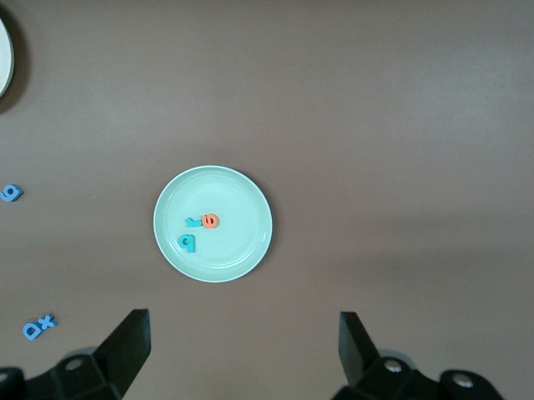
Is the green plate at x=242, y=201 found on the right side of the jaws from the camera's view?
Answer:
No.
how far do the fingers have to go forward to get to the green plate at x=242, y=201
Reply in plain English.
Answer:
Still 386 millimetres.
camera view, up or down, to get the fingers pointed at the green plate at x=242, y=201
Reply in plain English.
Answer:
Nudge it up.
